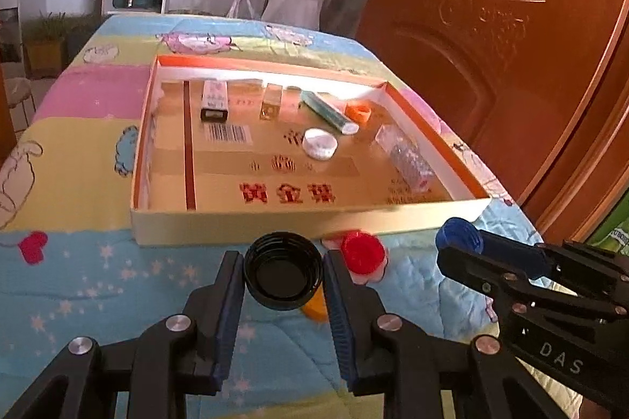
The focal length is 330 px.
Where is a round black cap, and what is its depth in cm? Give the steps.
Location: (283, 276)
Opposite edges: (283, 232), (283, 310)
Apparent span = 310 - 232 = 78 px
Physical span ≈ 3.1 cm
Distance from the camera = focal length × physical span / apparent span = 330 × 3.1 / 78 = 13.1 cm
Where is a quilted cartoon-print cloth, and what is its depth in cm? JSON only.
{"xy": [85, 283], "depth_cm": 15.6}
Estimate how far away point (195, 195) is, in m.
0.229
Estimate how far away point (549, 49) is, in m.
0.459
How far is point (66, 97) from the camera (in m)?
0.280
